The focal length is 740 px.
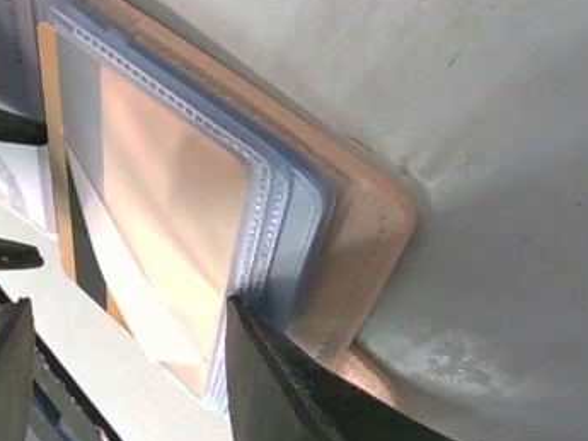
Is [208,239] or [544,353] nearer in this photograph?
[544,353]

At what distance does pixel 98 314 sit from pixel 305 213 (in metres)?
0.137

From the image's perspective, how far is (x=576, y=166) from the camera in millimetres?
92

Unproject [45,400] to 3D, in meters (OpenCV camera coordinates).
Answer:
(-0.124, 0.091, 0.350)

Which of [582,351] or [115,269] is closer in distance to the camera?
[582,351]

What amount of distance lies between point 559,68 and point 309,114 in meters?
0.039

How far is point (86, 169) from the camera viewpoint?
0.155m

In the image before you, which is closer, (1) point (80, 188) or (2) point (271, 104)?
(2) point (271, 104)

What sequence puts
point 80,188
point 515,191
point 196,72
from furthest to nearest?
point 80,188
point 196,72
point 515,191

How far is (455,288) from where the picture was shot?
0.116 metres

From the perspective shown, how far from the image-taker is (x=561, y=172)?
9.4 centimetres

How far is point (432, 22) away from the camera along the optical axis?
0.094m

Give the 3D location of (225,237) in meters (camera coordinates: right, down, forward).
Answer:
(-0.013, 0.003, 0.135)

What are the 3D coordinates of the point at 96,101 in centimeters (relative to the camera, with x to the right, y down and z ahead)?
(-3.8, -2.3, 13.9)

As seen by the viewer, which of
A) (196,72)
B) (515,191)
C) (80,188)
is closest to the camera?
(515,191)

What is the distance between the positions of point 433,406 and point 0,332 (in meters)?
0.076

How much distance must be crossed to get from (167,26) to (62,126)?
40 mm

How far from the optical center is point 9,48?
0.157 meters

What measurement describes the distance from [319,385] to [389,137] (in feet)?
0.118

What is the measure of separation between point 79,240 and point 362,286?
0.082m

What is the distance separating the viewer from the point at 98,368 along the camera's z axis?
0.269 m

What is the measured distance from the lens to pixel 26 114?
16.9 centimetres

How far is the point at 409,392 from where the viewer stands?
139 mm
